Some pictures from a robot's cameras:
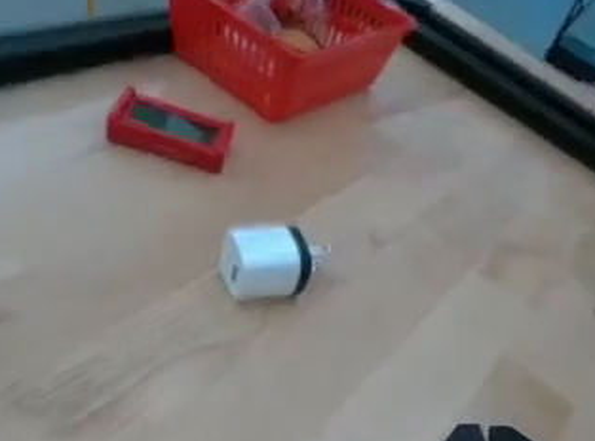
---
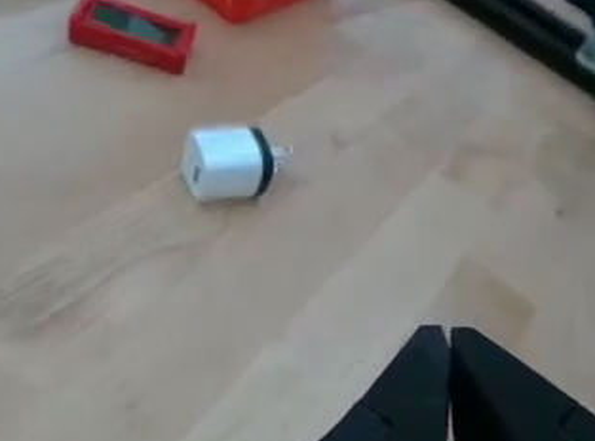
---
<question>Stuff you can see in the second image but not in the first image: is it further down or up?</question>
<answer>down</answer>
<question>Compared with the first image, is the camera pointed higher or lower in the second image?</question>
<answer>lower</answer>
